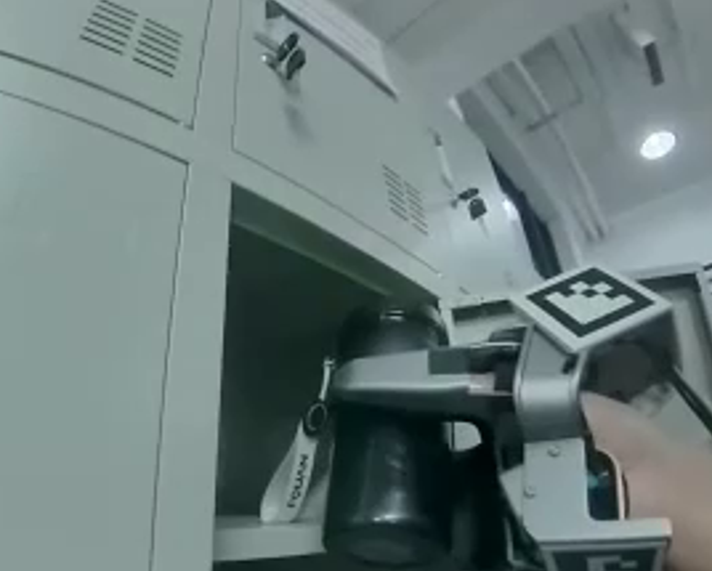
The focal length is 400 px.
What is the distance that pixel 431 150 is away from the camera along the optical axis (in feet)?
1.978

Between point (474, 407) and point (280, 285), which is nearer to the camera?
point (474, 407)

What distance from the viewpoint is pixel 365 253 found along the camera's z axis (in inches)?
13.67

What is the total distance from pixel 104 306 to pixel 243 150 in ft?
0.533

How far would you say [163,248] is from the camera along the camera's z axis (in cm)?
19.5

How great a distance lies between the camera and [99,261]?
0.164m

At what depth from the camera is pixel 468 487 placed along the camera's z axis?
0.217 meters

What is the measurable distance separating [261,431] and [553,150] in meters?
6.463

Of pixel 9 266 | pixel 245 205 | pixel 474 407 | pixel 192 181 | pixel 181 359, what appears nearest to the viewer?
pixel 9 266

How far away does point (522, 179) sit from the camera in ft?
19.185

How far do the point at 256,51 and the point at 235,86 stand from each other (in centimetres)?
7.6

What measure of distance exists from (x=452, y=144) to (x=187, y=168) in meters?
0.571

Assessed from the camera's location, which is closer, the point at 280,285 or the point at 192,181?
the point at 192,181

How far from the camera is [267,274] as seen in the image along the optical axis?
1.096 feet

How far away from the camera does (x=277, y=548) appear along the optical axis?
0.745 feet

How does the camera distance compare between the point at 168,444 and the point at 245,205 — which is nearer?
the point at 168,444

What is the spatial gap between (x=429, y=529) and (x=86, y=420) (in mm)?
177

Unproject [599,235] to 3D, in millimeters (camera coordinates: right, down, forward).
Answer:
(4269, -1024, 7180)

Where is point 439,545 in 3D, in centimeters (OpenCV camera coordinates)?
(5.2, 13.4, 19.0)

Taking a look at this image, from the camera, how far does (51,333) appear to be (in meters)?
0.134

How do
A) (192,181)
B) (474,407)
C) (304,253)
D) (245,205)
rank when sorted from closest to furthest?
(474,407) < (192,181) < (245,205) < (304,253)

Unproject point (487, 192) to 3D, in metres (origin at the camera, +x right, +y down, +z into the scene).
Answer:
(0.238, -0.170, 0.766)

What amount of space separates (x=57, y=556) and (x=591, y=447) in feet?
0.782
